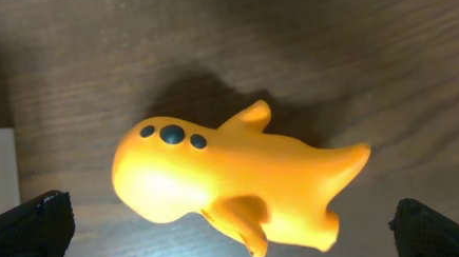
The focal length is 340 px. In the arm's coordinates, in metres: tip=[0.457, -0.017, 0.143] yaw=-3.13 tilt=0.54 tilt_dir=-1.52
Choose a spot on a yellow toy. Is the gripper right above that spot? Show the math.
Yellow toy: pixel (233, 177)
Spot straight below the gripper: (234, 179)
Gap right in the picture ~ 0.000 m
Gap up in the picture ~ 0.001 m
Picture right, in the arm's axes = (cos(yaw), sin(yaw)) = (cos(-3.13), sin(-3.13)) = (-1.000, -0.012)
Picture up, in the arm's axes = (-sin(yaw), cos(yaw)) = (0.012, -1.000)
Move = gap right * picture right + gap up * picture up = 0.000 * (-1.000, -0.012) + 0.001 * (0.012, -1.000) = (0.000, -0.001) m
Target = tip + move = (0.457, -0.017) + (0.000, -0.001) = (0.457, -0.018) m
Length of the move = sqrt(0.000**2 + (-0.001)**2) = 0.001 m
Lined up (within 0.02 m)? 0.001 < 0.02, so yes
